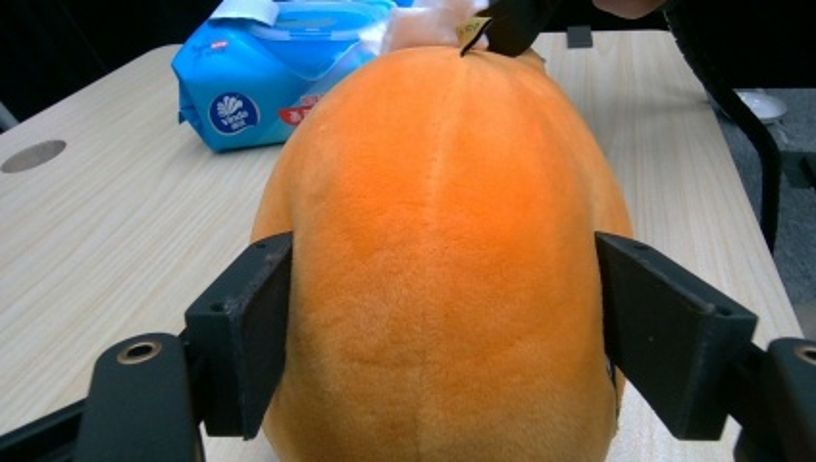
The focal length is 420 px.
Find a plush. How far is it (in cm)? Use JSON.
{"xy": [443, 191], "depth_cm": 7.3}
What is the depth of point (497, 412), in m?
0.068
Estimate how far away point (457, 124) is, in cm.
8.1
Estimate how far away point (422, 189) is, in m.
0.074
